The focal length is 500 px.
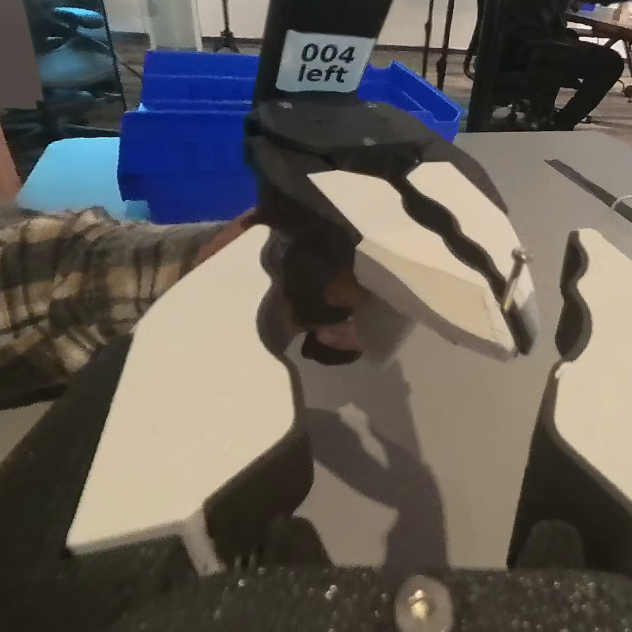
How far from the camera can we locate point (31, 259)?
0.997 ft

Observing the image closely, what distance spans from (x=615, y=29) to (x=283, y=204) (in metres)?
2.587

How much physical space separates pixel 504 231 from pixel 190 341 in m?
0.114

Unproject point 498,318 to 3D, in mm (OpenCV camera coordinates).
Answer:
(53, 0, 136)

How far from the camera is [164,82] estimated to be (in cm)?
57.0

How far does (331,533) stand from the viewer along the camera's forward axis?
24.5 cm

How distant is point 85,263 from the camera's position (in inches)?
11.52

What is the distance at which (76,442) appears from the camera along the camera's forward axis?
0.263ft

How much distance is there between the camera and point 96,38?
2.279m

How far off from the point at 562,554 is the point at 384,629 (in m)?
0.022

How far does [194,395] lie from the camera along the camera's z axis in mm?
84

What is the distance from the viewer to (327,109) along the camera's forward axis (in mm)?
213

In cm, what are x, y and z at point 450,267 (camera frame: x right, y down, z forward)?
(4.1, -1.5, 14.3)

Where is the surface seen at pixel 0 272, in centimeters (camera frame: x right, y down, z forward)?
(-15.8, -2.6, 30.6)

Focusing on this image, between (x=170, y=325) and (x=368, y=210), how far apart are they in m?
0.087

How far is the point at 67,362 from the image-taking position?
296 mm
